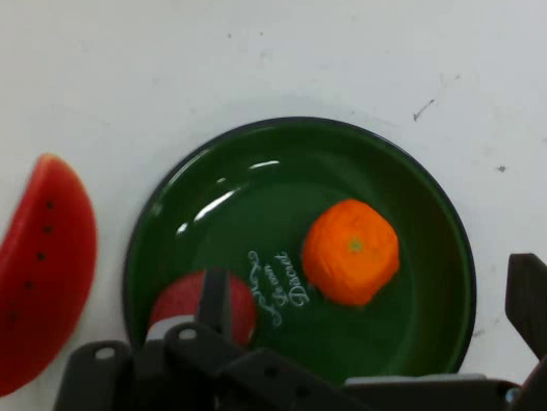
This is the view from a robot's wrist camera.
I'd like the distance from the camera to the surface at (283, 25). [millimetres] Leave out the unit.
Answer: 490
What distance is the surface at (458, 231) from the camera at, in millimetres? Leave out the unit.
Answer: 407
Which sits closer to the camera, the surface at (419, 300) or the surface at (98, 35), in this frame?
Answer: surface at (419, 300)
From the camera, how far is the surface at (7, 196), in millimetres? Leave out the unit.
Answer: 457
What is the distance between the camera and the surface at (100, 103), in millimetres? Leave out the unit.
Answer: 476
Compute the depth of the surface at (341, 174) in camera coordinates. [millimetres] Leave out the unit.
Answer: 445
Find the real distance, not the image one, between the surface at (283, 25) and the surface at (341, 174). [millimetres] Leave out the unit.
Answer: 132
